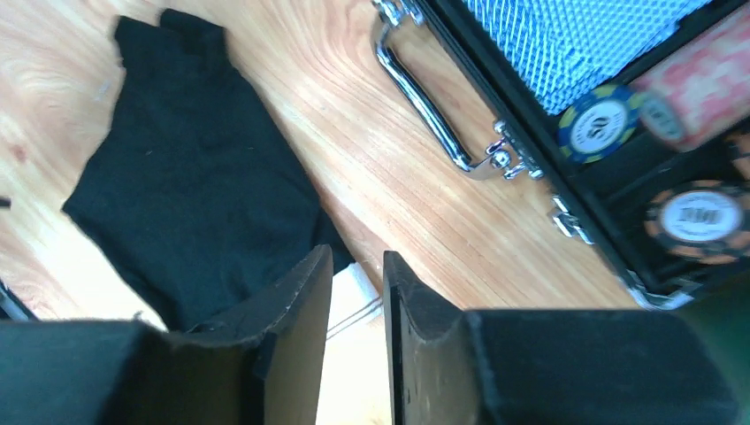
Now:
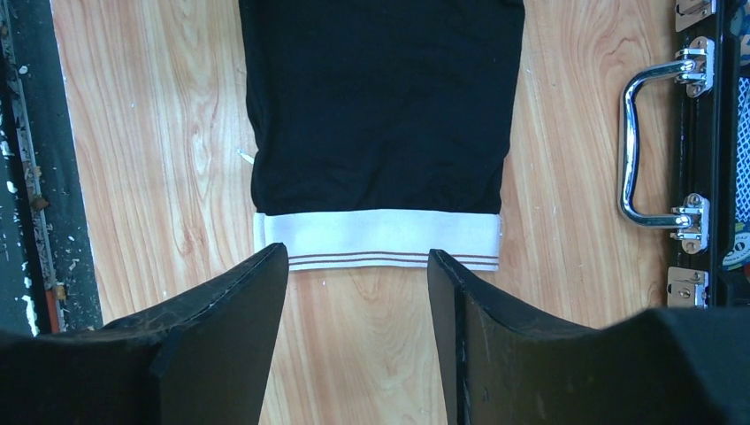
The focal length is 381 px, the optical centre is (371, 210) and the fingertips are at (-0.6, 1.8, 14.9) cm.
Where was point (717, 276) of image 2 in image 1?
[572, 191]
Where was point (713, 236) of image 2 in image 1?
[536, 154]
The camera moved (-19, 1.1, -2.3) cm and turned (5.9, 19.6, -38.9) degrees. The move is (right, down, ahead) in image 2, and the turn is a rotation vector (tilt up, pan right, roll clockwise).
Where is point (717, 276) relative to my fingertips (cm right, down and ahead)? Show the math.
Same point in image 1: (572, 191)
Lens distortion: small
Corrected for the turn = (572, 191) rotated by (-5.9, -19.6, 38.9) degrees = (395, 306)
Shift in x = 395 - 717 = -322 px
Pixels from centre = 395 - 371 = 24 px
Depth = (focal length × move right - pixels from centre × move ahead) / shift = (381 × (-19) - 24 × (-2.3)) / (-322) = (-7239 - (-55.2)) / (-322) = -7183.8 / (-322) = 22.3 cm
Right of the camera ≈ 20.6 cm
Down from the camera ≈ 3.9 cm
From the fingertips = (right, down, depth) - fingertips = (20.6, 3.9, 22.3) - (-0.6, 1.8, 14.9) = (21.2, 2.1, 7.4) cm
Would closing now pinch that exact spot? no
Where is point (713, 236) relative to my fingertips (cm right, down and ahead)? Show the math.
Same point in image 1: (536, 154)
Lens distortion: small
Corrected for the turn = (536, 154) rotated by (-5.9, -19.6, 38.9) degrees = (392, 260)
Shift in x = 392 - 713 = -321 px
Pixels from centre = 392 - 371 = 21 px
Depth = (focal length × move right - pixels from centre × move ahead) / shift = (381 × (-19) - 21 × (-2.3)) / (-321) = (-7239 - (-48.3)) / (-321) = -7190.7 / (-321) = 22.4 cm
Right of the camera ≈ 20.4 cm
Down from the camera ≈ 1.6 cm
From the fingertips = (right, down, depth) - fingertips = (20.4, 1.6, 22.4) - (-0.6, 1.8, 14.9) = (21.0, -0.2, 7.5) cm
Would closing now pinch that exact spot? no
